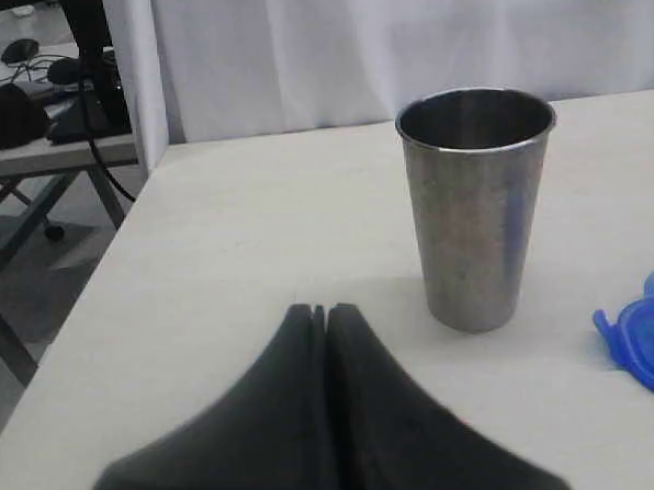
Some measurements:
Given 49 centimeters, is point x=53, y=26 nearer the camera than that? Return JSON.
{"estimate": false}

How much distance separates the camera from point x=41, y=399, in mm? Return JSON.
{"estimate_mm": 377}

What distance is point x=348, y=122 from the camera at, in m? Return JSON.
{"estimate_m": 0.674}

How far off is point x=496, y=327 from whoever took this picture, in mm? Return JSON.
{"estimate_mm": 366}

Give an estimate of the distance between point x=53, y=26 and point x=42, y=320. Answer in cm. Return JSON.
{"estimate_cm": 75.4}

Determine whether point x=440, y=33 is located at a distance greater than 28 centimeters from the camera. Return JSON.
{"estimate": true}

